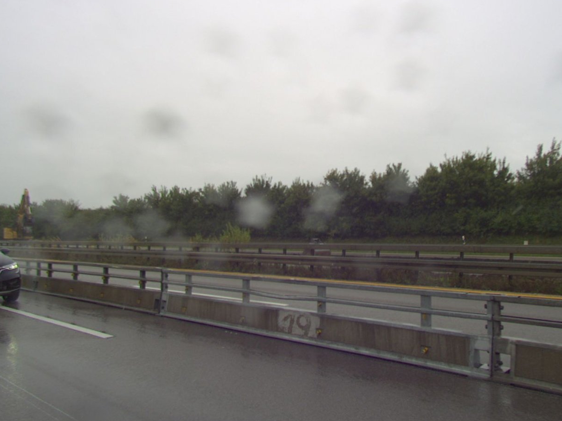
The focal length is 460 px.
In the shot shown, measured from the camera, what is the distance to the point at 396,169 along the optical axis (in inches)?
1727

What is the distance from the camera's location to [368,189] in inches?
1897

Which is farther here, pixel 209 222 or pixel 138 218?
pixel 138 218

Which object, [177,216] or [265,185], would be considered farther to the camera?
[177,216]

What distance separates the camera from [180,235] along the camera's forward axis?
209ft

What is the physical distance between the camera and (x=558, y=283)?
11159 mm

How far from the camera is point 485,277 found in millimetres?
12980

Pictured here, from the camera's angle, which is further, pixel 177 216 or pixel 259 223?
pixel 177 216

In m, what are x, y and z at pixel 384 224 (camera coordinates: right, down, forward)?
(9.72, 1.25, 42.83)

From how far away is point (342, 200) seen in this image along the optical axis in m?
45.2

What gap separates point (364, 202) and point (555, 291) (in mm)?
34281

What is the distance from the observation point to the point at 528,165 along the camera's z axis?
35657 mm

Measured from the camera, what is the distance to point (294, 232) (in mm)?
50147

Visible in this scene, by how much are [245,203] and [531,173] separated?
32022 millimetres

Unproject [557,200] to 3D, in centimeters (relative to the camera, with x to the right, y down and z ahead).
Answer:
(2044, -77, 3349)

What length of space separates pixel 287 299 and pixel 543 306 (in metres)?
5.37

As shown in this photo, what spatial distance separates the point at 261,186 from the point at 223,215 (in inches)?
291

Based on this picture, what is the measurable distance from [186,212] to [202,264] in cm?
4564

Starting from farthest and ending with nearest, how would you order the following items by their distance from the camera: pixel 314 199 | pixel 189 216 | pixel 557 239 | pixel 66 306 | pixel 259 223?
pixel 189 216 → pixel 259 223 → pixel 314 199 → pixel 557 239 → pixel 66 306

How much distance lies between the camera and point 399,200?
140 ft

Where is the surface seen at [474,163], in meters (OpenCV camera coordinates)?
(16.23, -3.82, 38.27)

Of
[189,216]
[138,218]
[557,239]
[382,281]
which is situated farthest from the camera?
[138,218]

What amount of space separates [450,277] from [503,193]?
84.1 feet
